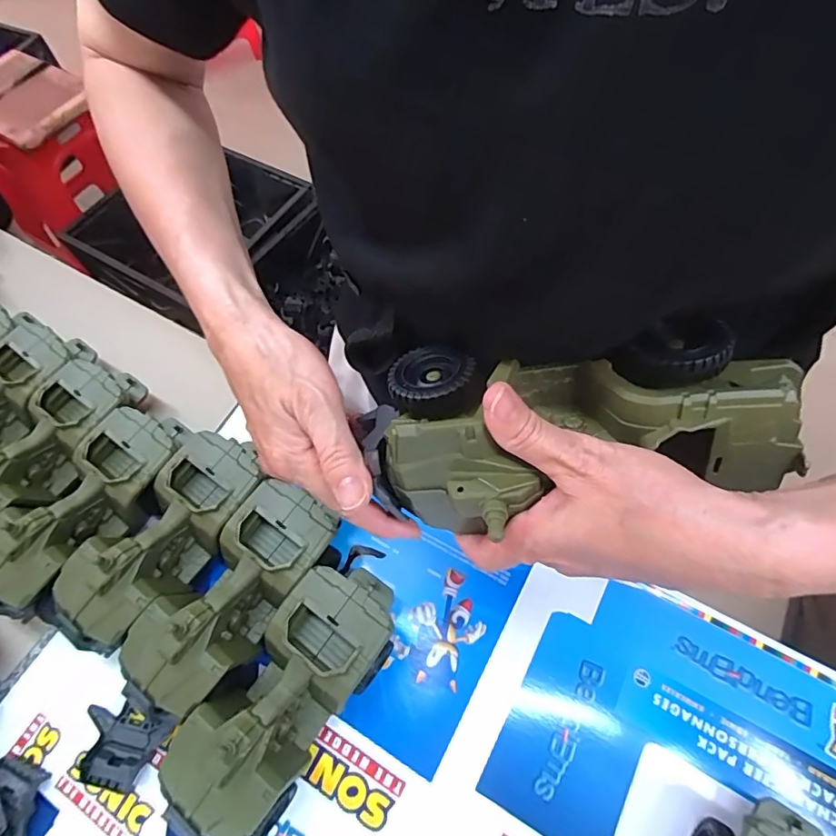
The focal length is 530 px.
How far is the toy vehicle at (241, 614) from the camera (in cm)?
41.9
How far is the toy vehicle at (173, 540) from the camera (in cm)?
44.3
